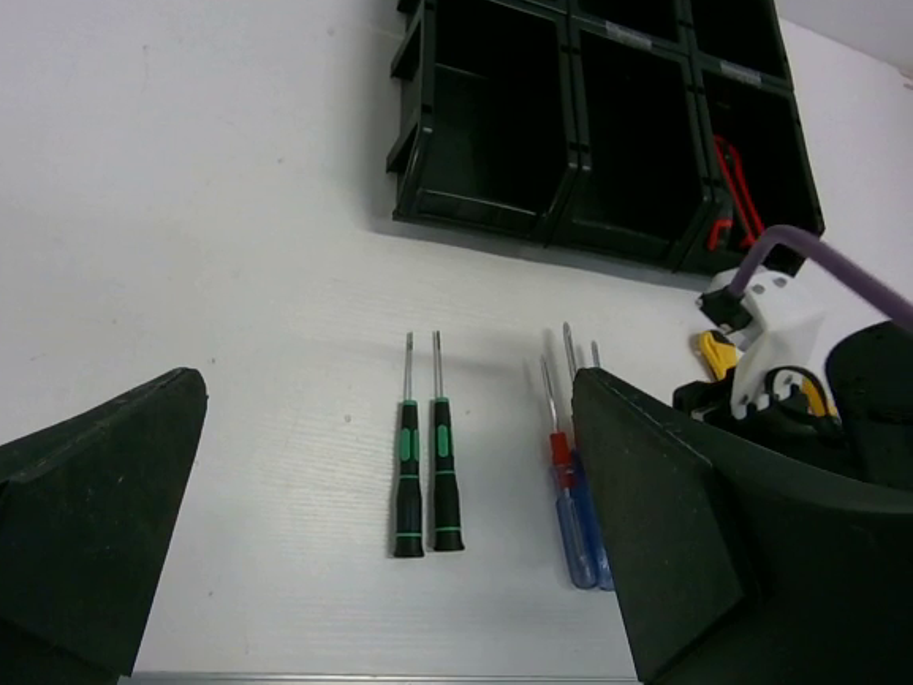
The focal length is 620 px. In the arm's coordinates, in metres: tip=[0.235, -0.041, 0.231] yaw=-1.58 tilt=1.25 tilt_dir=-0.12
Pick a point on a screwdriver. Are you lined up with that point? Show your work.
Screwdriver: at (409, 541)
Where the gripper would land if it went straight down: (267, 472)
Gap right in the picture ≈ 0.084 m
Gap up in the picture ≈ -0.039 m
Picture right, in the arm's axes = (cos(yaw), sin(yaw)) = (cos(-1.58), sin(-1.58)) = (-0.009, -1.000)
Picture up, in the arm's axes = (-sin(yaw), cos(yaw)) = (1.000, -0.009)
Move = gap right × picture right + gap up × picture up = 0.084 × (-0.009, -1.000) + (-0.039) × (1.000, -0.009) = (-0.040, -0.084) m
Goal = tip + move = (0.235, -0.041) + (-0.040, -0.084) = (0.195, -0.125) m
Length of the move = √((-0.040)² + (-0.084)²) = 0.093 m
Lined up (within 0.02 m)? 0.093 ≥ 0.02, so no
